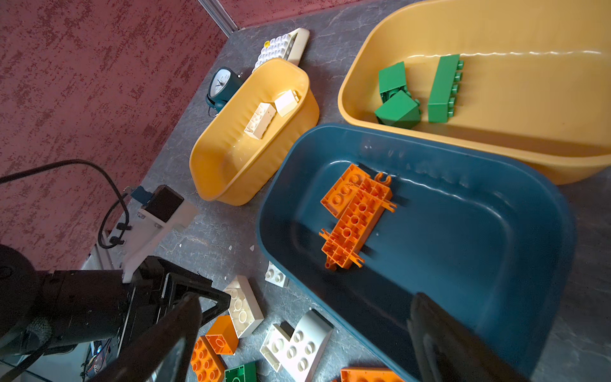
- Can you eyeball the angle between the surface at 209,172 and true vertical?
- Approximately 15°
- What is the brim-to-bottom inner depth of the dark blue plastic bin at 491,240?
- Approximately 64 millimeters
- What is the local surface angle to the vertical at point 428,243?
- Approximately 88°
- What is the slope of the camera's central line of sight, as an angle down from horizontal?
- Approximately 53°
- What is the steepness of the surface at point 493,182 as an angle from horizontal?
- Approximately 82°
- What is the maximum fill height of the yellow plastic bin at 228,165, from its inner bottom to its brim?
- Approximately 62 millimeters
